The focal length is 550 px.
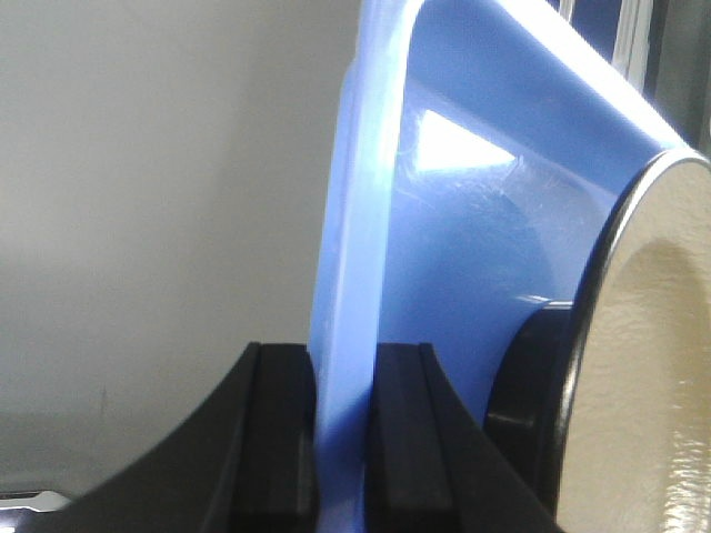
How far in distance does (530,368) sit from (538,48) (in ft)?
0.37

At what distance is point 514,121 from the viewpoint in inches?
8.30

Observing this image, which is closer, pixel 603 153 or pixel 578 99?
pixel 578 99

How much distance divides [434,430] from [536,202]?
169mm

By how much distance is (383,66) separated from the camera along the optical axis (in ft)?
0.43

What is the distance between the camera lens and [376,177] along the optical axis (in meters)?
0.12

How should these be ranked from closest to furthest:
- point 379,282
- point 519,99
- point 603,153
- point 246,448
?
1. point 246,448
2. point 379,282
3. point 519,99
4. point 603,153

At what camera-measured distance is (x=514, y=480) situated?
0.234 ft

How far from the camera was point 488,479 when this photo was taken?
0.234 feet

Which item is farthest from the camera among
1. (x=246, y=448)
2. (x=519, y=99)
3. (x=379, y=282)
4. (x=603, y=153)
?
(x=603, y=153)

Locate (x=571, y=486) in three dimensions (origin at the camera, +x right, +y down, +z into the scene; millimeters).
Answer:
(81, 87, 197)

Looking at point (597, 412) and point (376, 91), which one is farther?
point (597, 412)

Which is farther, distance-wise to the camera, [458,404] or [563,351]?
[563,351]

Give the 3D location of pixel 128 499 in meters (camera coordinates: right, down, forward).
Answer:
(-0.025, 0.029, 0.063)

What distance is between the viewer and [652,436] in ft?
0.78

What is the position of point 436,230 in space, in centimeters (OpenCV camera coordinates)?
(3.3, -0.4, 19.8)

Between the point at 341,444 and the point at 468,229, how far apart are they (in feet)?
0.41

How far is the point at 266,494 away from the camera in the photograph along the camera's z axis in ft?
0.23

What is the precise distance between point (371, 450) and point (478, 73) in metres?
0.14

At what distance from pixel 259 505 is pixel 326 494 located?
0.095ft

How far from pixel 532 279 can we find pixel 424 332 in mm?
62

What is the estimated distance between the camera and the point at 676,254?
21.4cm

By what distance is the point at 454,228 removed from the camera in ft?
0.67
